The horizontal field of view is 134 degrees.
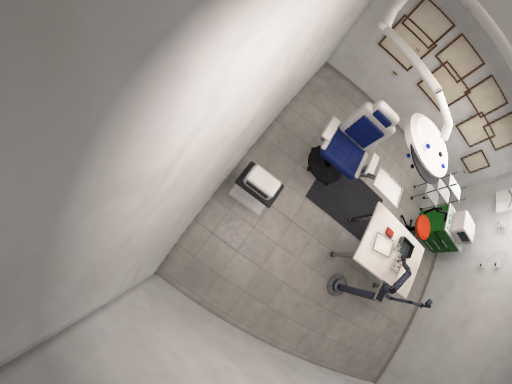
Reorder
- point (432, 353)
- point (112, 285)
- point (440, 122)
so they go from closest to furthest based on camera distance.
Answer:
point (112, 285), point (432, 353), point (440, 122)

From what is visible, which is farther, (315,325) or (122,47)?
(315,325)

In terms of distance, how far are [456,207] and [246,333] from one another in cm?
538.6

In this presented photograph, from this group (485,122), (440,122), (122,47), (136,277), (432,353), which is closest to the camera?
(122,47)

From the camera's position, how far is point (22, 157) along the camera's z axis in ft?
0.59

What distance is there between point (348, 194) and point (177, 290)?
9.734ft

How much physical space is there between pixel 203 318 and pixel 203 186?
5.041ft

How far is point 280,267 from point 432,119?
4.20 m

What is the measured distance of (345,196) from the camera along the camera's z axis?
133.11 inches

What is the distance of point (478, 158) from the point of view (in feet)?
9.69

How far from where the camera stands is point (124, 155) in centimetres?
46.4

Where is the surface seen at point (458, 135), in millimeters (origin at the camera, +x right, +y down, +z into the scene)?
(4225, -1179, 3068)

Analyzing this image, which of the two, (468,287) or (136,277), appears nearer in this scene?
(136,277)

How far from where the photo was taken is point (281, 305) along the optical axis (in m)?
2.78

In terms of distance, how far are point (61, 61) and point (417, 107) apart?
504.2cm

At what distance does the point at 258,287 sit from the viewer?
9.107ft

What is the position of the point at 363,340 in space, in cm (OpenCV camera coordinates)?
(189.7, 262.0, 291.4)

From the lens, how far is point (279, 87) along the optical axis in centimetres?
169.9

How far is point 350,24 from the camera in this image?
103.34 inches

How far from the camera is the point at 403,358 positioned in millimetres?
2643

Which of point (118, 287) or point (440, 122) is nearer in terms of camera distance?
point (118, 287)

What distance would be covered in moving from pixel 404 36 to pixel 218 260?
464.7 centimetres

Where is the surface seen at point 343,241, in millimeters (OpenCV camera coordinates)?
(1381, 781, 3208)
